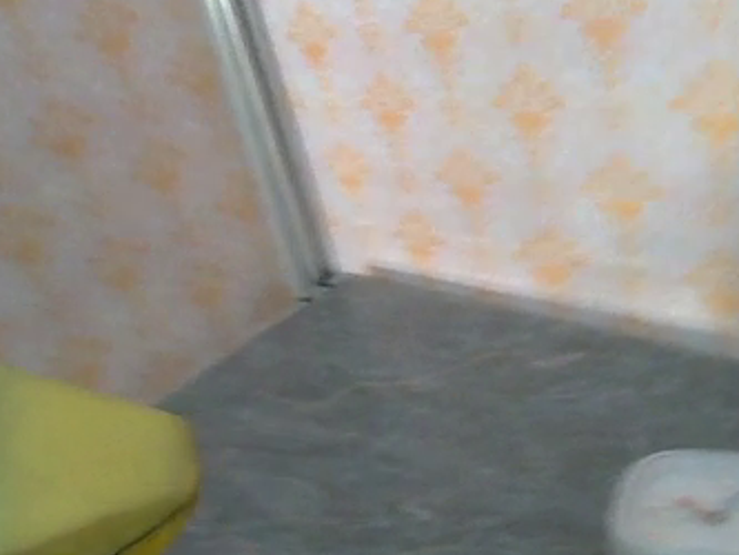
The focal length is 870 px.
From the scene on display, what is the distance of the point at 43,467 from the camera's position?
0.134 meters

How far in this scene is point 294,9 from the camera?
771 mm

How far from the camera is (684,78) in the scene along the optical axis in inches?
21.55

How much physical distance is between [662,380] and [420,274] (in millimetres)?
287

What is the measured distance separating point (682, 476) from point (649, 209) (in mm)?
227

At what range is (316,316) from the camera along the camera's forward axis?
2.566ft

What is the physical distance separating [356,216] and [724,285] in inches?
14.22

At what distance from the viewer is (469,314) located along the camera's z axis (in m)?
0.716

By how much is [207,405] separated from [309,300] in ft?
0.541

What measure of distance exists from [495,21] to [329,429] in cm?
31.2

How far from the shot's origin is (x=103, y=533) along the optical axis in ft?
0.448

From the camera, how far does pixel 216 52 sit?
2.650ft

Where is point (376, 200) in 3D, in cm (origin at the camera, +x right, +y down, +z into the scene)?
(0.5, -7.0, 81.2)

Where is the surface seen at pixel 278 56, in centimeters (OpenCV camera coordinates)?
(-8.5, -20.3, 81.5)

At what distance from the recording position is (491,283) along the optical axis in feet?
2.459

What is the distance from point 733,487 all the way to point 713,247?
0.683 ft

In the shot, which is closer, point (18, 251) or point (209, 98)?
point (18, 251)

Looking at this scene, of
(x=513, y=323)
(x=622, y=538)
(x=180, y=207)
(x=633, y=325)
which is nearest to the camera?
(x=622, y=538)

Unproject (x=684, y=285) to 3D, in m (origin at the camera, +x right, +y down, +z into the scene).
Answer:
(0.219, 0.006, 0.612)

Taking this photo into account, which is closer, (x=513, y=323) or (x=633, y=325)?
(x=633, y=325)

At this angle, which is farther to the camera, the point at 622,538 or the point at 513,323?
the point at 513,323

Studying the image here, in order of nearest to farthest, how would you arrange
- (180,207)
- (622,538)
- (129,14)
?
(622,538) < (129,14) < (180,207)

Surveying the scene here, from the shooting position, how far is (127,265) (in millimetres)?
774
